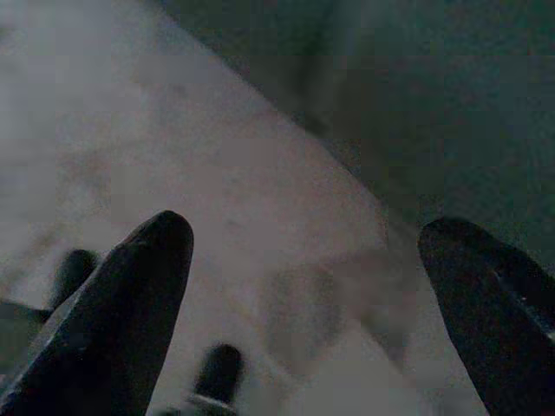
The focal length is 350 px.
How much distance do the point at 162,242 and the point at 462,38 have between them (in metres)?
0.228

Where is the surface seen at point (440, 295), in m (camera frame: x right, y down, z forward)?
(0.044, 0.024, 0.095)

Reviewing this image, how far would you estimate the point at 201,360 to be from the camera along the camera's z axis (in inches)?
24.10

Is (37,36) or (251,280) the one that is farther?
(37,36)

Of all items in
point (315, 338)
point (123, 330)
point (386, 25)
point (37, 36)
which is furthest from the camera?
point (37, 36)

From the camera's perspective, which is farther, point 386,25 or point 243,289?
point 243,289

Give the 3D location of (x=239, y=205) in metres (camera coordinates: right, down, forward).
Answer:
(-0.069, 0.002, 0.642)

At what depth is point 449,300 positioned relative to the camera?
89mm

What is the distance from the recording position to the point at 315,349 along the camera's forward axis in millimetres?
609

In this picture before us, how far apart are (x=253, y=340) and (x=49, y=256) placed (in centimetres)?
39.5

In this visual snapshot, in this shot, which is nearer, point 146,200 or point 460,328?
point 460,328

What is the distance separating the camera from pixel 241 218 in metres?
0.640

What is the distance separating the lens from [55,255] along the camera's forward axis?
632 millimetres

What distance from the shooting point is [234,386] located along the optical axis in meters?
0.607

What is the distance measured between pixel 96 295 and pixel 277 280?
22.65 inches

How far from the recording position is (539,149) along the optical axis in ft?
0.742

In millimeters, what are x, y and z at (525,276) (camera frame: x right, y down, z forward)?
(48, 14, 68)

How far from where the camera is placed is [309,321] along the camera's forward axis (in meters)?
0.615

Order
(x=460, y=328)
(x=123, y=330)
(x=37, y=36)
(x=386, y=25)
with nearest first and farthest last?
(x=123, y=330) → (x=460, y=328) → (x=386, y=25) → (x=37, y=36)

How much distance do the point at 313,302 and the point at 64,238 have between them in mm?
462

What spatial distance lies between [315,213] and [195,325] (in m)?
0.290

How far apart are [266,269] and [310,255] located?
83mm

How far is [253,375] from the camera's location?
1.986ft
